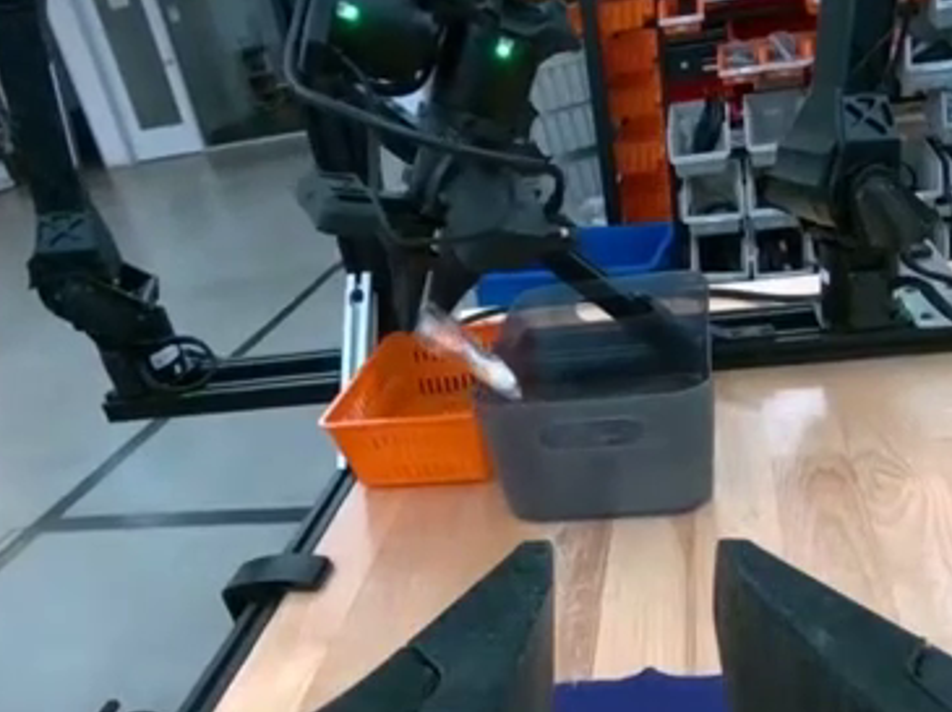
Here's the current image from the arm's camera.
* **lateral move to align with the orange basket at x=402, y=429:** 4 inches to the left.
* **the grey bin at x=601, y=447 forward distance from tips along the approach axis:** 13 inches.
* **the orange basket at x=402, y=429 along-axis offset from the jaw tips:** 16 inches.
